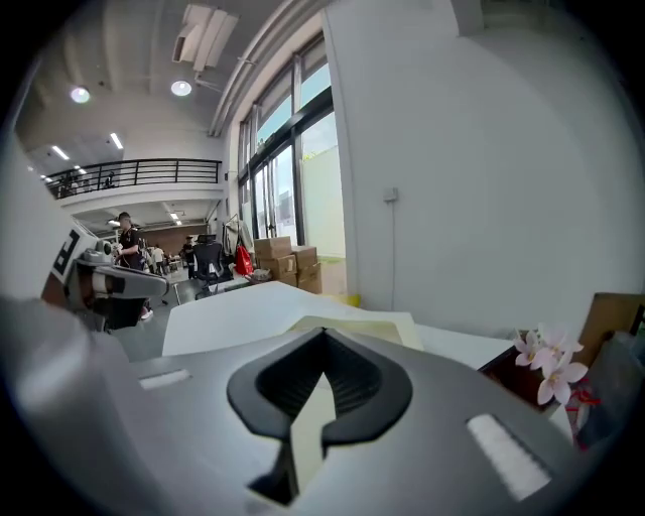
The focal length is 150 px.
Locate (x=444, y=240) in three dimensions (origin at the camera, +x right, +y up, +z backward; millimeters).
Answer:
(654, 76, -699)

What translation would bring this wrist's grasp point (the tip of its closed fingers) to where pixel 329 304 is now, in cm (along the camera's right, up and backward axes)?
(2.4, -14.3, -46.5)

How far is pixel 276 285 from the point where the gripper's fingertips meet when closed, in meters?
0.793

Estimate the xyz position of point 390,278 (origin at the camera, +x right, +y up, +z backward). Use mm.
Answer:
(438, -161, -957)

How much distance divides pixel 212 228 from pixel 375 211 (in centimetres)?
529.4

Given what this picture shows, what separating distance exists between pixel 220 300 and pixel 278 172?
91.81 inches

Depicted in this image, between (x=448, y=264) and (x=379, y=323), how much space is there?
673 mm

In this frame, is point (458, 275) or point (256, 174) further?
point (256, 174)

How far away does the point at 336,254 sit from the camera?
1725 mm

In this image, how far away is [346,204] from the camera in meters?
1.105

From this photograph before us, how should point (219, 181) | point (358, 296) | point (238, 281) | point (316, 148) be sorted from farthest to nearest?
point (219, 181) > point (316, 148) > point (238, 281) > point (358, 296)

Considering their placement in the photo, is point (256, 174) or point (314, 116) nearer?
point (314, 116)

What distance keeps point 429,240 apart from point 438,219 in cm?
12.8

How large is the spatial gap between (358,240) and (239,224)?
9.222ft

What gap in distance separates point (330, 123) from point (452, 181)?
1.570 m

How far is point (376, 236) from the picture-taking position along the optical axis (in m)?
0.991

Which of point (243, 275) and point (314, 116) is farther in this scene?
point (243, 275)

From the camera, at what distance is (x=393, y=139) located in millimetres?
783

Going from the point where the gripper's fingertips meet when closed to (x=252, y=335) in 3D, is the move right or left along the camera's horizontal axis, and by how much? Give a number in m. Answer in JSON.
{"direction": "left", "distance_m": 0.203}

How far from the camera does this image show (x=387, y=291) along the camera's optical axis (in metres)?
0.981

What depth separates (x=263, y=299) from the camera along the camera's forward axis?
2.140ft

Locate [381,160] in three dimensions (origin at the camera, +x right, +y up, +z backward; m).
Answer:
(0.373, 0.615, -0.872)

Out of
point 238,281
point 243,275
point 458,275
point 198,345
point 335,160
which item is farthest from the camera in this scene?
point 243,275

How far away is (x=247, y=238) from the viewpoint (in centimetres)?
310.2

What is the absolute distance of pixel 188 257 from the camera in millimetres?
3991

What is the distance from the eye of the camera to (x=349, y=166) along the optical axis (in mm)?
1036

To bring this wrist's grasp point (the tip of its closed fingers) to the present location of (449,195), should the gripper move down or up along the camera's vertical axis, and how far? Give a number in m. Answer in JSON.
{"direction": "up", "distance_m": 0.368}
